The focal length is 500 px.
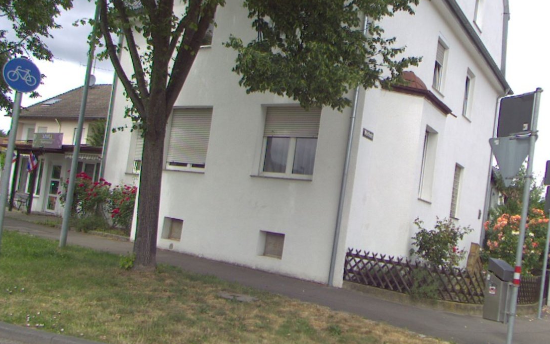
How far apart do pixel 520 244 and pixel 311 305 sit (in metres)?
9.87

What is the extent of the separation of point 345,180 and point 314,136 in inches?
62.1

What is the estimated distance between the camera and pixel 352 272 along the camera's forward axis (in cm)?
1030

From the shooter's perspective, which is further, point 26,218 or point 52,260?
point 26,218

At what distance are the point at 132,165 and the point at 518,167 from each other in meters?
13.9

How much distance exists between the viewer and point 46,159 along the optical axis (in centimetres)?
2206

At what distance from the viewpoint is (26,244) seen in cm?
1135

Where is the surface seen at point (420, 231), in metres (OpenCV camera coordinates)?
(3.50, 1.36, 11.58)

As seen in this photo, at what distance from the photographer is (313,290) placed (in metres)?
9.84

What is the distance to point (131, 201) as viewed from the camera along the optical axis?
592 inches

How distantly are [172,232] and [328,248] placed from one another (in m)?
5.11

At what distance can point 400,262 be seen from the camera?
980 cm

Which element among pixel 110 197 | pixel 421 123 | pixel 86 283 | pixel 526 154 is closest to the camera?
pixel 526 154

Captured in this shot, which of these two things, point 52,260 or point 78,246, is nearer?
point 52,260

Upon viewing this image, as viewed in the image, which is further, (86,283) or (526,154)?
(86,283)

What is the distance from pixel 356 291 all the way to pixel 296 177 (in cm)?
309

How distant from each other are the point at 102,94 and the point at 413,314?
126ft

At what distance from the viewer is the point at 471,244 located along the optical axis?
58.5ft

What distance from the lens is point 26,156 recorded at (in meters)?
22.7

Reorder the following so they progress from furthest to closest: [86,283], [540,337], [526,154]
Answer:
[540,337] → [86,283] → [526,154]

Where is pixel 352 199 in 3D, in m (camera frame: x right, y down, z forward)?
(1.68, 0.57, 10.56)

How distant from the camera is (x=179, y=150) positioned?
14.3m

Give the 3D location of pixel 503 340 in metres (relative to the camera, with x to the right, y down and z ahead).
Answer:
(3.81, 2.69, 7.73)
